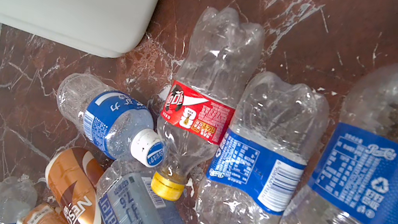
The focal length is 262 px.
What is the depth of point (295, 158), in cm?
17.9
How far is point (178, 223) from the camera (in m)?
0.23
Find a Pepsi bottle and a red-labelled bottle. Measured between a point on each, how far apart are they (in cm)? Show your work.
Pepsi bottle: at (386, 170), depth ≈ 13.0 cm
Red-labelled bottle: at (201, 111), depth ≈ 20.7 cm
Gap across the image ≈ 9.3 cm
Depth gap = 20.7 - 13.0 = 7.7 cm
Total distance = sqrt(gap across the image^2 + depth gap^2) = sqrt(9.3^2 + 7.7^2) = 12.1 cm
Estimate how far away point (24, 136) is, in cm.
49.6
